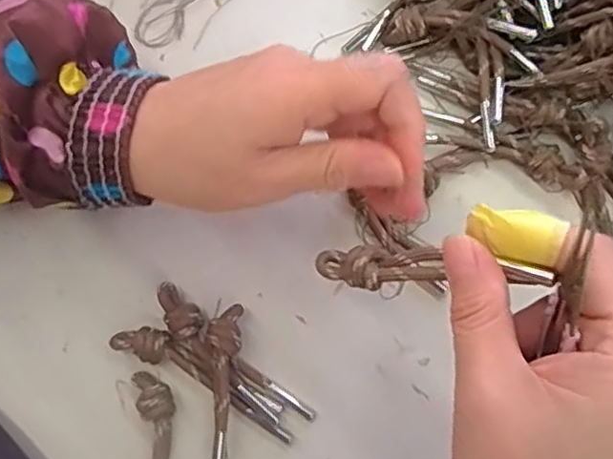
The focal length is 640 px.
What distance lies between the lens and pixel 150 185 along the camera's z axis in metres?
0.246

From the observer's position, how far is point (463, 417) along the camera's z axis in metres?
0.198

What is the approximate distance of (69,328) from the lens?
305 millimetres

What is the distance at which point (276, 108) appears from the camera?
0.226 metres

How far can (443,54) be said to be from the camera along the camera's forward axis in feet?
1.126

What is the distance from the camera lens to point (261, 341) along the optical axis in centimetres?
30.3

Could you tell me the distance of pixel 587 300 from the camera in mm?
191

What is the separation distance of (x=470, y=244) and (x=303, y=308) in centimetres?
11.4

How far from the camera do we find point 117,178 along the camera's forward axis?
24.6cm

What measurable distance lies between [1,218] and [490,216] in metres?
0.242

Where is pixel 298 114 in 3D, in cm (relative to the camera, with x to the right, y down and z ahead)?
(-0.3, -4.1, 23.0)

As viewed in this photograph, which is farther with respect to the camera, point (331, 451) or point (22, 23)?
point (331, 451)

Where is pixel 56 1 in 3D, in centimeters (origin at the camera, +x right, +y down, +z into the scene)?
(-10.1, -9.2, 25.5)

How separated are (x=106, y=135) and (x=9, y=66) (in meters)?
0.041

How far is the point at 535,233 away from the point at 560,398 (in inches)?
2.02

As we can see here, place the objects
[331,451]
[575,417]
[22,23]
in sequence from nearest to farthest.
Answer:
[575,417], [22,23], [331,451]

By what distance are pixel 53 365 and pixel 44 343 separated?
0.012 metres

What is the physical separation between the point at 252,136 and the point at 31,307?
156 mm

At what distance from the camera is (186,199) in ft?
0.819

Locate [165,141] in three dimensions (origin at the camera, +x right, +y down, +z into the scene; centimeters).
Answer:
(-5.2, -3.2, 23.6)

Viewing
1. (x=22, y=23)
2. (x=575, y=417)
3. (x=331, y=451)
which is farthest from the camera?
(x=331, y=451)

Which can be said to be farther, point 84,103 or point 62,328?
point 62,328

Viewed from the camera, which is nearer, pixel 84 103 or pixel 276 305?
pixel 84 103
